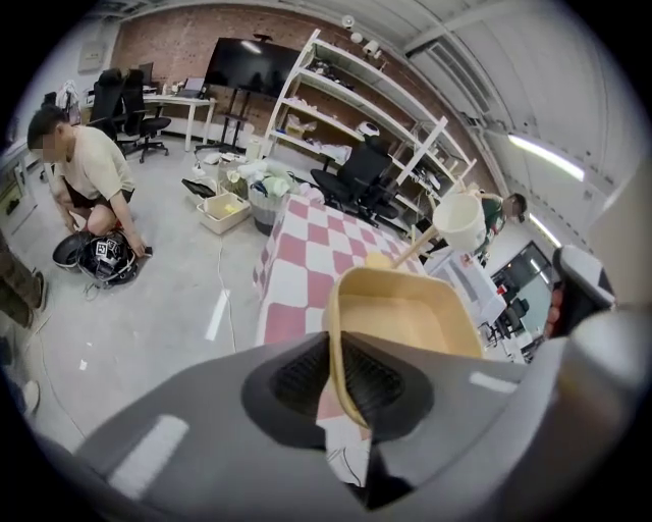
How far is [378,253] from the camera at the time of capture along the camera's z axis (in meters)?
0.492

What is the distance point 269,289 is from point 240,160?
1989mm

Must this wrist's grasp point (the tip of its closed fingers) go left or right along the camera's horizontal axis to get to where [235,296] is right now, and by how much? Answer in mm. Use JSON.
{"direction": "left", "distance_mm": 536}

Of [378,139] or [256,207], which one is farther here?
[378,139]

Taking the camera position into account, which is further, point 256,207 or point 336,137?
point 336,137

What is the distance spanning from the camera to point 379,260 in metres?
0.461

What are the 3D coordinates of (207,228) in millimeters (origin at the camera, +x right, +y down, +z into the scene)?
(-902, -231, 951)

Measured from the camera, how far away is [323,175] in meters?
1.564

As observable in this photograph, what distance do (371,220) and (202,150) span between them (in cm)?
277.8

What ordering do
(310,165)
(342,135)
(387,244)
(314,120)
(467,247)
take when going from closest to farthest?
(467,247) < (387,244) < (314,120) < (342,135) < (310,165)

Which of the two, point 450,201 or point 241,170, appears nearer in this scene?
point 450,201

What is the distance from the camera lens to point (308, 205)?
0.494 m

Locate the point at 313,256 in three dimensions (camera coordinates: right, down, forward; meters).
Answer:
(-0.036, -0.008, 0.350)

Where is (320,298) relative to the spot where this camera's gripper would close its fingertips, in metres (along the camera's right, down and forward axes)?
(-0.024, 0.019, 0.174)

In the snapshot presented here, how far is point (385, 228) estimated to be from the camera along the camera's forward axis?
2.612 metres

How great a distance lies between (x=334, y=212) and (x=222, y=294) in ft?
2.440

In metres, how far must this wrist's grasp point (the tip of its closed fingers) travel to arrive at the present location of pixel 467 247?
0.308

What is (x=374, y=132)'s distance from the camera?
1611 millimetres

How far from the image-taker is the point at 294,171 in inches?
79.69

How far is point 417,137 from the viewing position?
194.9 cm

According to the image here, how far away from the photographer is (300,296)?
10.41 inches

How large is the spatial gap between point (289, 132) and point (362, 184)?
1.208m

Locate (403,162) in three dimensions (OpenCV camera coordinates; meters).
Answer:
(1.356, -1.768, 2.345)

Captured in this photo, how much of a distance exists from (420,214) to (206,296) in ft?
11.422

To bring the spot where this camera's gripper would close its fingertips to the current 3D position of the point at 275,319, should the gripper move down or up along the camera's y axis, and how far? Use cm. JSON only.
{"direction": "down", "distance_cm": 3.7}

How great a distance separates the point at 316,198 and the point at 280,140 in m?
1.569

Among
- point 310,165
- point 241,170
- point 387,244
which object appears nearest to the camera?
point 387,244
